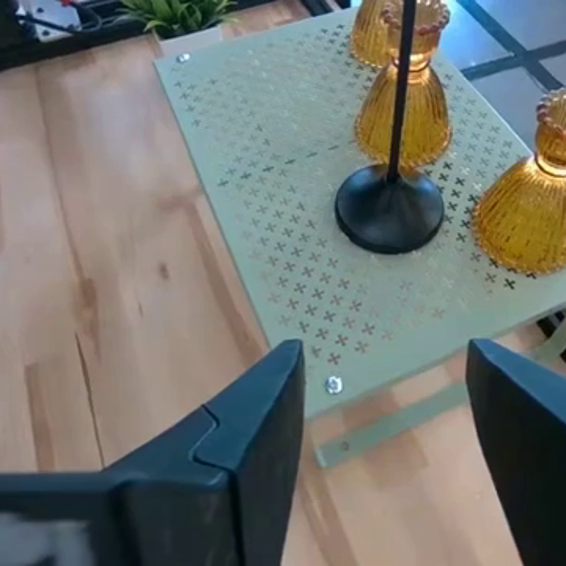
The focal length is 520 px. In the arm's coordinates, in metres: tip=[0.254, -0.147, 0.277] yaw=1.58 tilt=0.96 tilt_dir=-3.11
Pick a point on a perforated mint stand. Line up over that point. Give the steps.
Perforated mint stand: pixel (319, 173)
Going straight down, the gripper lands at: (378, 545)
Offset right in the image: about -0.035 m
Offset up in the image: about 0.208 m
Image right, in the arm's axes = (cos(yaw), sin(yaw)) = (cos(1.58), sin(1.58)) = (-0.009, 1.000)
Image up, in the arm's axes = (-sin(yaw), cos(yaw)) = (-1.000, -0.009)
Move = offset right * image right + offset up * image up = -0.035 * (-0.009, 1.000) + 0.208 * (-1.000, -0.009) = (-0.208, -0.037) m
New position = tip + move = (0.254, -0.147) + (-0.208, -0.037) = (0.046, -0.184) m
Distance to move = sqrt((-0.208)^2 + (-0.037)^2) = 0.211 m
Already lined up (within 0.02 m)? 0.211 >= 0.02, so no
